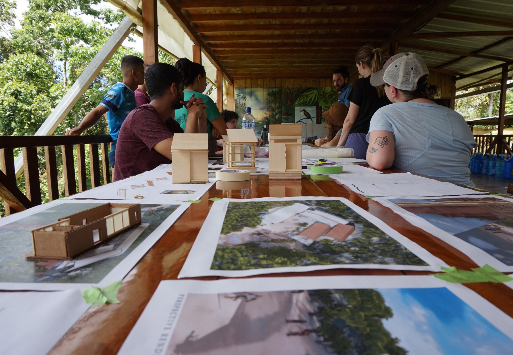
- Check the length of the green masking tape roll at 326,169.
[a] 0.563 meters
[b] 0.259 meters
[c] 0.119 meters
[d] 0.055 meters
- [c]
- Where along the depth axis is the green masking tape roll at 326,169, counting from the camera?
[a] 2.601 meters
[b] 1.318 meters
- [b]
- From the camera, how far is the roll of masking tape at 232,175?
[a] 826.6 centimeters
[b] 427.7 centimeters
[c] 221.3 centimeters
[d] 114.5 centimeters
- [d]
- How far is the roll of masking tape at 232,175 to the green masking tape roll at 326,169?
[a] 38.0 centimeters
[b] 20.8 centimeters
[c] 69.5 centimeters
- [a]
